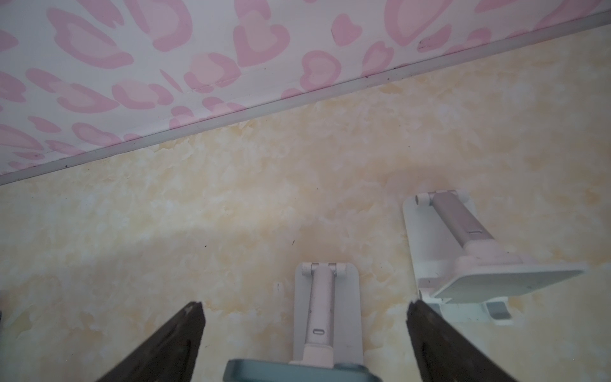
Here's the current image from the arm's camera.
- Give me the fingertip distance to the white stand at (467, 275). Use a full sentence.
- From the end effector fingertips to the white stand at (467, 275) it is 9.6 cm.
